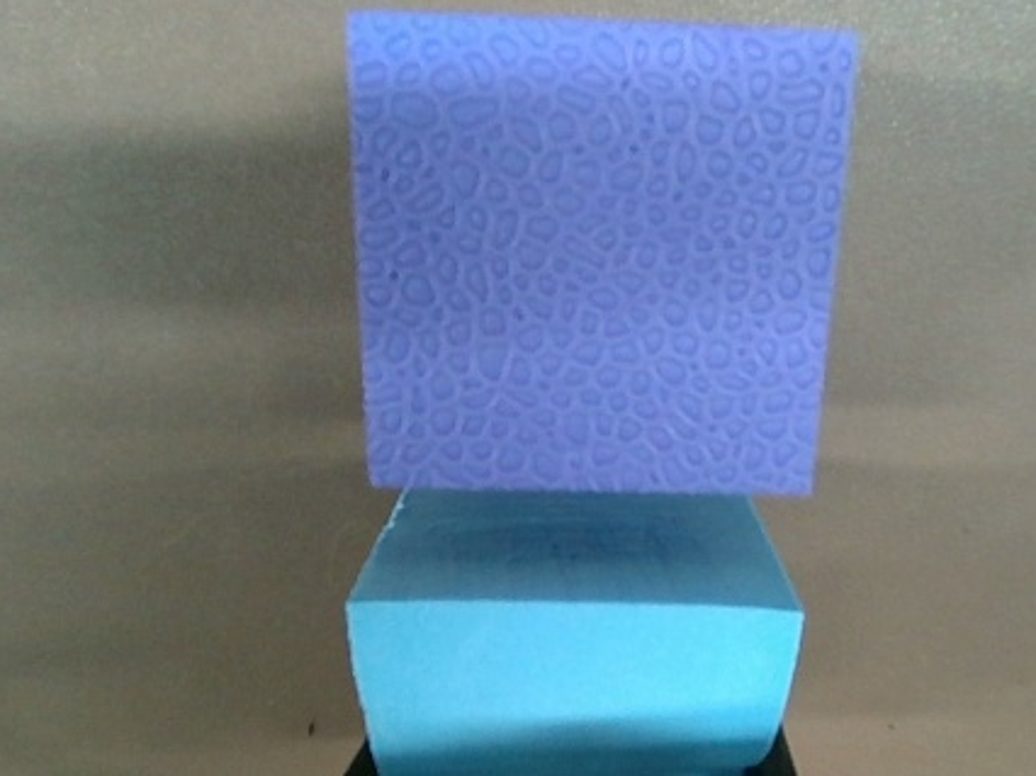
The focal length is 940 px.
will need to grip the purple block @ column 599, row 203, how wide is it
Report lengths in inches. Approximately 2.2 inches.
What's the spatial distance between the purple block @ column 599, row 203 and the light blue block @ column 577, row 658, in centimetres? Approximately 6.0 centimetres.
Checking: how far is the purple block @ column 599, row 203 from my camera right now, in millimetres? That's 109 millimetres.
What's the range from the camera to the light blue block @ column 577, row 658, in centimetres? 12.6 centimetres or so.
